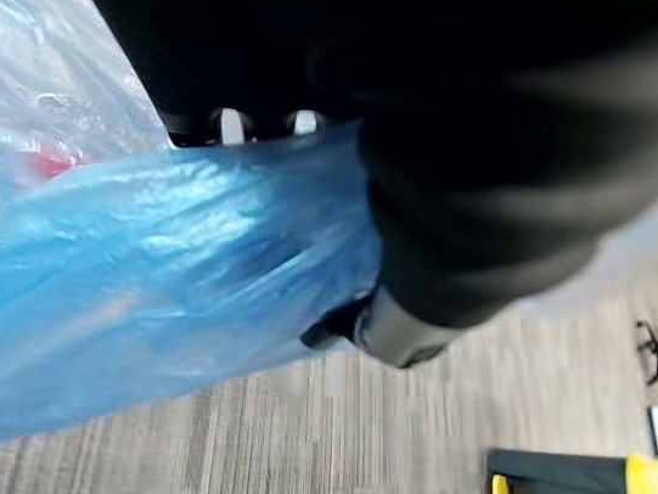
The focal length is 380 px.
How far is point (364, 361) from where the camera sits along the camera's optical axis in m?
0.878

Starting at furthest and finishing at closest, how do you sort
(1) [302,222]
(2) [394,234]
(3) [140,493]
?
(3) [140,493] > (1) [302,222] > (2) [394,234]

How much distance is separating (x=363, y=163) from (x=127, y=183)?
0.195 ft

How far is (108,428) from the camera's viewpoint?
1.710 ft

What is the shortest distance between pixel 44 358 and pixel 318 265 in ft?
0.401

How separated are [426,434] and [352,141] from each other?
103.6 centimetres

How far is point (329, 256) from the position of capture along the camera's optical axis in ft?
0.358

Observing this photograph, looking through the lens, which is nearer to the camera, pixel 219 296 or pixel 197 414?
pixel 219 296

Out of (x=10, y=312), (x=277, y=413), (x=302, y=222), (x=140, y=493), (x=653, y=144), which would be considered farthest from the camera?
(x=277, y=413)

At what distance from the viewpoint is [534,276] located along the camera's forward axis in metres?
0.070

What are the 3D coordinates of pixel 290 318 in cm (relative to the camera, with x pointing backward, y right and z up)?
(-11.1, -1.2, -2.1)

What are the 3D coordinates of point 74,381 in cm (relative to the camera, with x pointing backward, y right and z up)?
(-15.4, -10.5, -5.6)

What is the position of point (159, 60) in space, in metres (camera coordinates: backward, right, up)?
(-0.096, -0.040, 0.044)

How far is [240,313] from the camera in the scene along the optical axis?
0.097 meters

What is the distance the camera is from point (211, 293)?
9.3 cm

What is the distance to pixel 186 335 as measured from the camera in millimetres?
95

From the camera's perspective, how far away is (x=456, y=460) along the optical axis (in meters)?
1.033

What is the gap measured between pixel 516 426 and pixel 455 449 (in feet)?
1.336

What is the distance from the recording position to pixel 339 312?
11.5cm

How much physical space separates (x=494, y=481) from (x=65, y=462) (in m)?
1.182

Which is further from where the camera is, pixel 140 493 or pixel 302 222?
pixel 140 493

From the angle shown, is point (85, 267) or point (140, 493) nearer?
point (85, 267)

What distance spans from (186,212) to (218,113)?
37 millimetres
